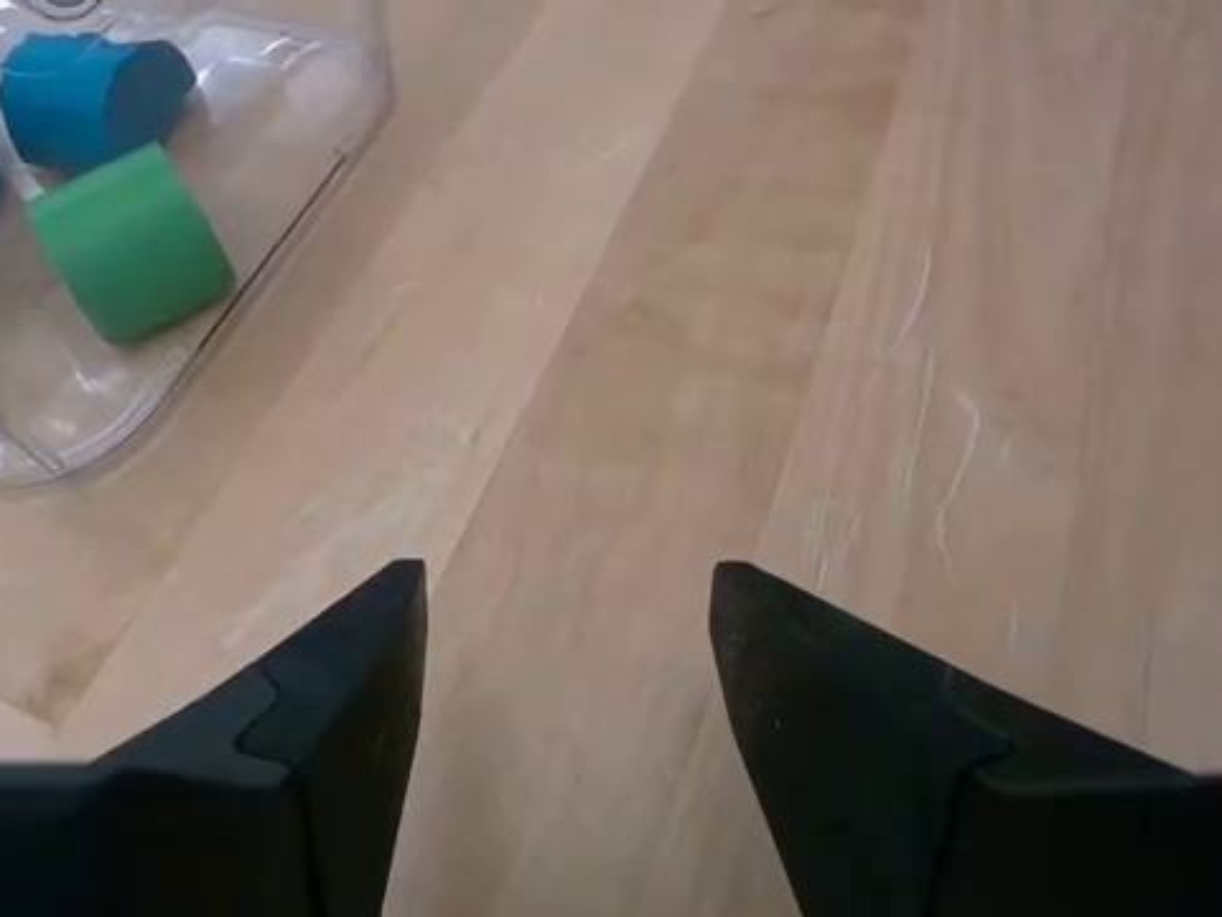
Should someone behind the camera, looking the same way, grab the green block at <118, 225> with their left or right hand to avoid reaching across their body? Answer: left
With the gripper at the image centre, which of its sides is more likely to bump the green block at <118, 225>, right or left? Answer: left
